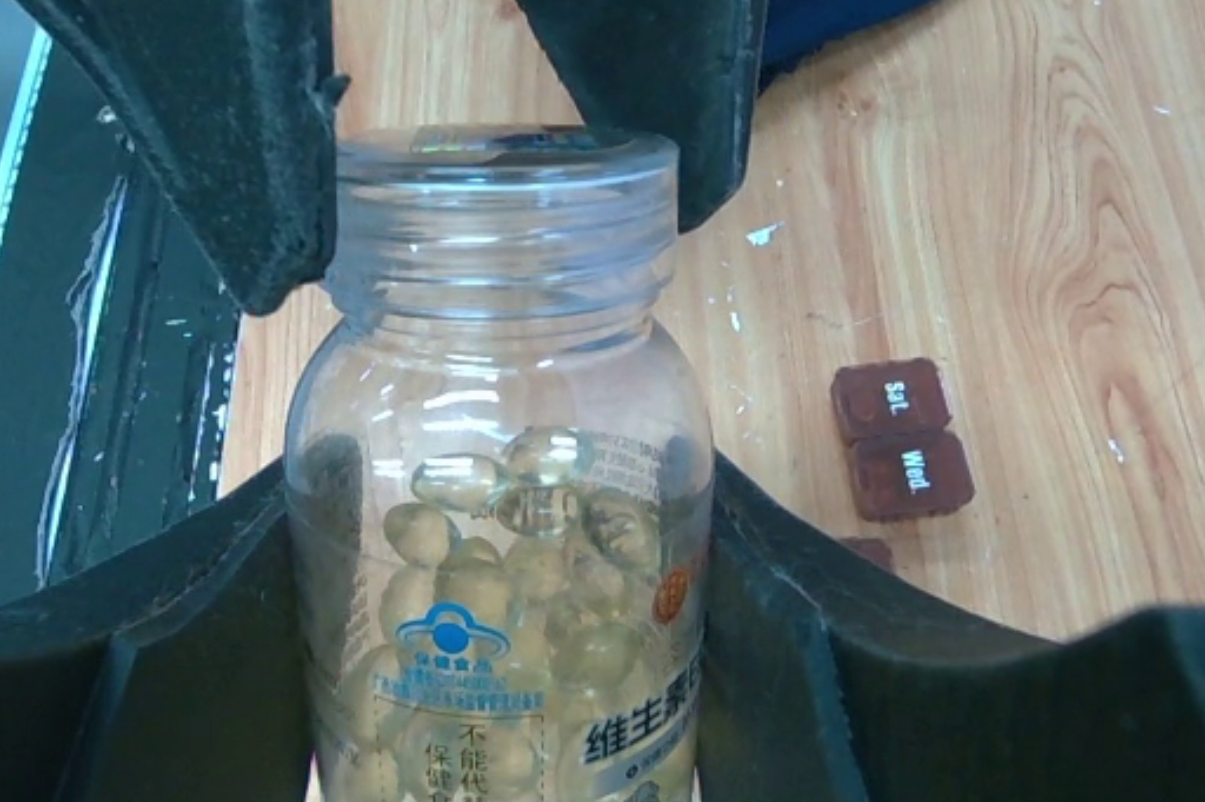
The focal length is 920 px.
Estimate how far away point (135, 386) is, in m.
0.39
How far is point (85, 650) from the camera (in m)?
0.06
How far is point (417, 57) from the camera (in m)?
0.45
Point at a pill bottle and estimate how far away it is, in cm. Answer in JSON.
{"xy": [502, 452], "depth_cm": 8.6}
